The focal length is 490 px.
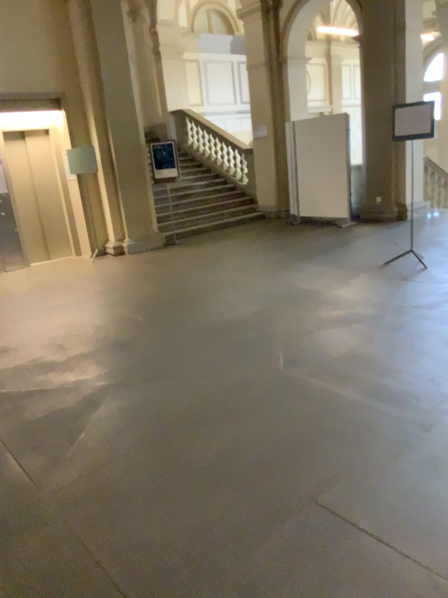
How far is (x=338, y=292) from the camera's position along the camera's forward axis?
499 centimetres

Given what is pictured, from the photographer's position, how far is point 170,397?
3.24 metres

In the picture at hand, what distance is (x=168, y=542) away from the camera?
2.02m

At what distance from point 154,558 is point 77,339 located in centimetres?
289

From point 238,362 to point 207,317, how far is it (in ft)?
3.62

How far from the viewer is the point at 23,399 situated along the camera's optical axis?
11.3ft

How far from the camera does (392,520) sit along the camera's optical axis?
2000 millimetres

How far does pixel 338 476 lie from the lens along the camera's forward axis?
7.58 feet

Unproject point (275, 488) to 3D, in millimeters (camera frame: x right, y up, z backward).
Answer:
(244, -911, -2279)

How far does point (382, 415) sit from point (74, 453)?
1.74 metres

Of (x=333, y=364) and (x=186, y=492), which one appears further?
(x=333, y=364)

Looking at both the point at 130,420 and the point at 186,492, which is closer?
the point at 186,492

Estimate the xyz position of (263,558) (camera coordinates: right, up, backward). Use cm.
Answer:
(16, -103, -189)

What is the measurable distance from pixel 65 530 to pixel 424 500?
1.57 metres

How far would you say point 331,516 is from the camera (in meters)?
2.06

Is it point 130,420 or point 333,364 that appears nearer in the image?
point 130,420

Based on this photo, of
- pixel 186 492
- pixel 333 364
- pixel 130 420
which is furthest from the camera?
pixel 333 364

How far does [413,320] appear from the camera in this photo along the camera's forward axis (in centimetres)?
407

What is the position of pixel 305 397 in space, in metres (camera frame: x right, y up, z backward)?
(0.52, -0.66, -3.07)

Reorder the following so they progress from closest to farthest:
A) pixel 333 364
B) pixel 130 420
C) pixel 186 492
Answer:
pixel 186 492, pixel 130 420, pixel 333 364

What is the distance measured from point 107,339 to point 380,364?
2.41 meters

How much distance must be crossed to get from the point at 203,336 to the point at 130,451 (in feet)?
5.50

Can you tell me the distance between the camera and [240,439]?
2.69m
